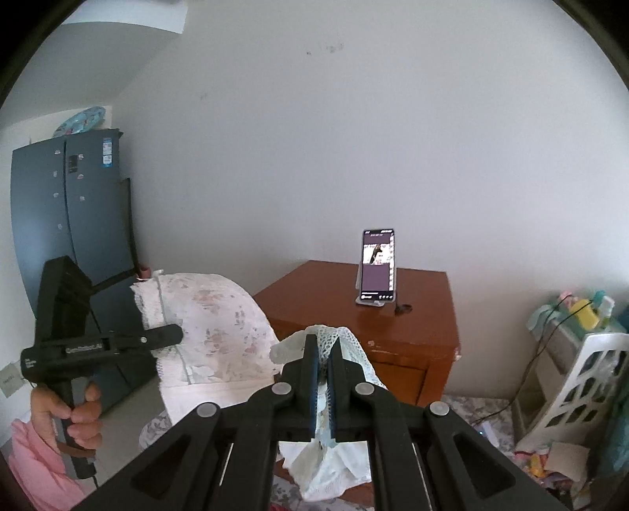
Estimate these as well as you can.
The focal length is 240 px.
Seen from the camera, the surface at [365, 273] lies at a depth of 52.1 centimetres.
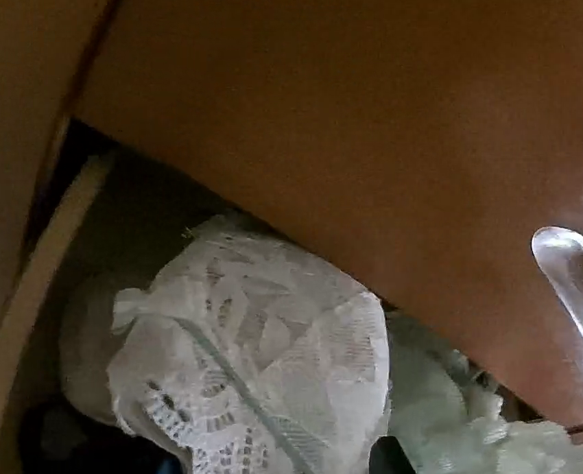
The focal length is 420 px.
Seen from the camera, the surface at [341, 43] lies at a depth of 9.2 centimetres.
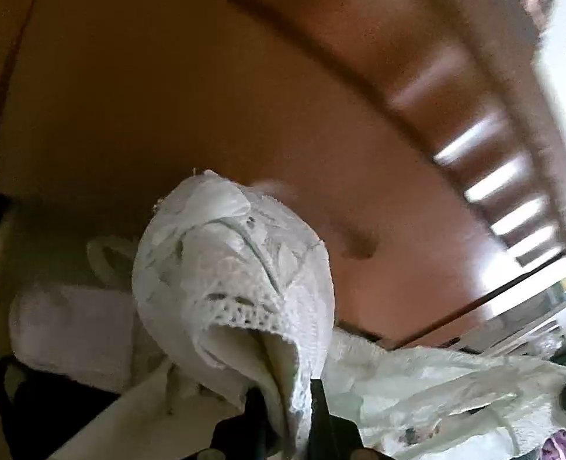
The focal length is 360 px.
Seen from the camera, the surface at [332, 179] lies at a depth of 20.8 centimetres.
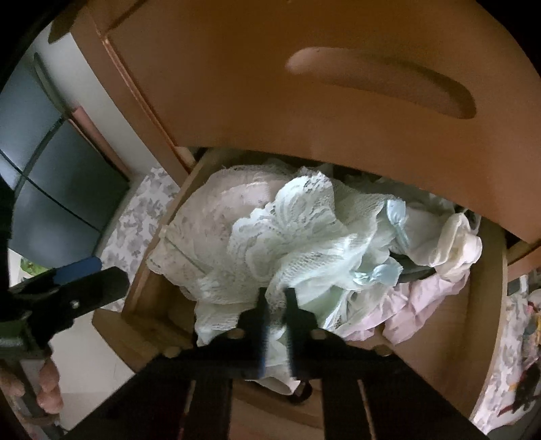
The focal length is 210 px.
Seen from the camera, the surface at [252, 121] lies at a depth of 12.5 centimetres.
